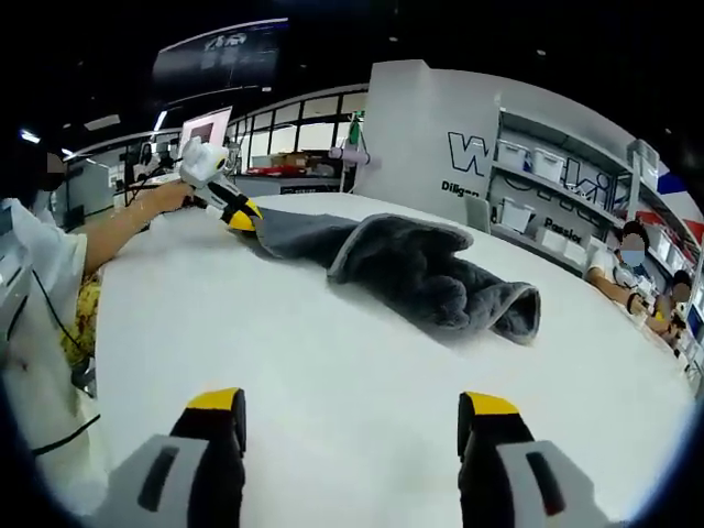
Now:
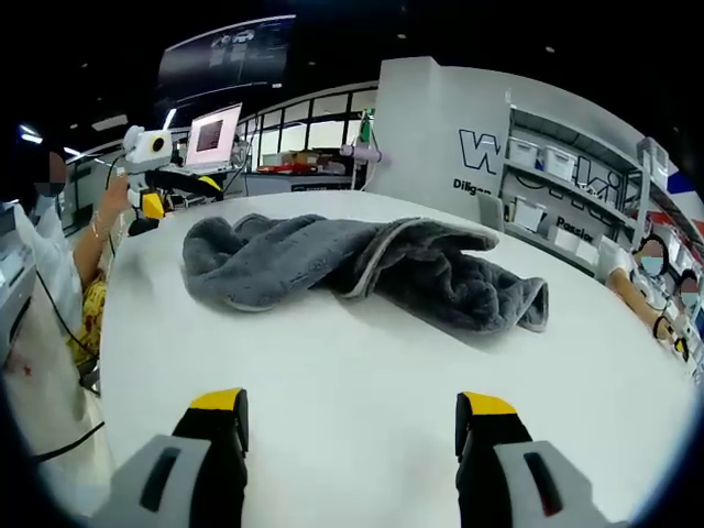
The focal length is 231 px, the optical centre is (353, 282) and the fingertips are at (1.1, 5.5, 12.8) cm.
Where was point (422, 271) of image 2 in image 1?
[398, 270]
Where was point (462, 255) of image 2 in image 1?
[449, 258]
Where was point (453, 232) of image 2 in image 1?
[418, 227]
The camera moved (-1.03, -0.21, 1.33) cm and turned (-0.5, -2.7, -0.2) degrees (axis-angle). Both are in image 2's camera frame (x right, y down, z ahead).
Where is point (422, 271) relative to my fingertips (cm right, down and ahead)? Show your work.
In image 1: (398, 270)
Lens distortion: too large to triangulate
Depth by eye ≈ 24.5 cm
Right of the camera ≈ 7.7 cm
Down from the camera ≈ -1.2 cm
From the fingertips = (right, down, depth) - fingertips = (7.7, -1.2, 24.5) - (1.1, 5.5, 12.8) = (6.6, -6.7, 11.7) cm
Between the fingers? no
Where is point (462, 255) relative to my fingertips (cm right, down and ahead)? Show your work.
In image 1: (449, 258)
Lens distortion: too large to triangulate
Depth by eye ≈ 25.2 cm
Right of the camera ≈ 13.0 cm
Down from the camera ≈ -3.2 cm
From the fingertips = (right, down, depth) - fingertips = (13.0, -3.2, 25.2) - (1.1, 5.5, 12.8) = (11.9, -8.7, 12.4) cm
Between the fingers? no
